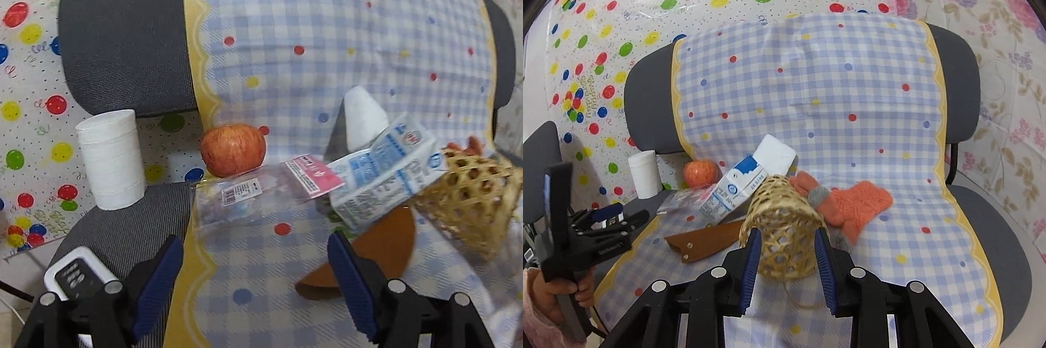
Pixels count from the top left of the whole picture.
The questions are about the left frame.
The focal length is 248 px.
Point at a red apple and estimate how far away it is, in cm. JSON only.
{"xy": [233, 150], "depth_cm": 28.8}
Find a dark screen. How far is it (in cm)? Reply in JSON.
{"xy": [75, 277], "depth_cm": 15.7}
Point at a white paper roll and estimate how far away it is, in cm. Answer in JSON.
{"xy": [110, 159], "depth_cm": 23.5}
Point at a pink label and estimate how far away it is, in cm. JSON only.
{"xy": [315, 176], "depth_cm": 23.7}
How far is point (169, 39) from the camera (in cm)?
24.5
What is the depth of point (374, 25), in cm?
27.1
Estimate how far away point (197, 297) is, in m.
0.176
